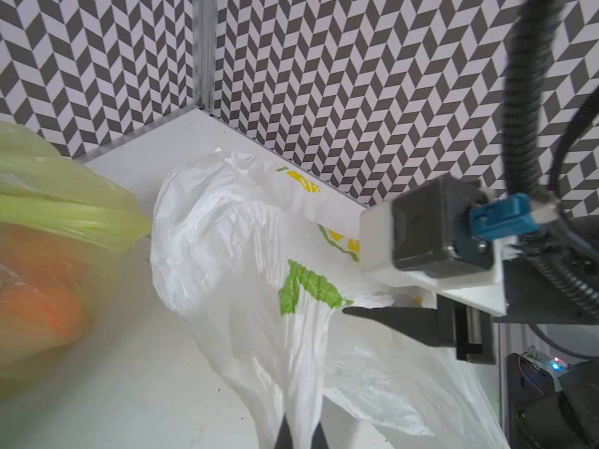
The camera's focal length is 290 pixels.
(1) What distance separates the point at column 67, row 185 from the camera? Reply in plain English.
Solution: Close to 228 mm.
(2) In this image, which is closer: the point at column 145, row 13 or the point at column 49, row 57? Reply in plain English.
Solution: Going with the point at column 49, row 57.
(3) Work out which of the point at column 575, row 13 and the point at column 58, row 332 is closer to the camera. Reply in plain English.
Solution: The point at column 58, row 332 is nearer.
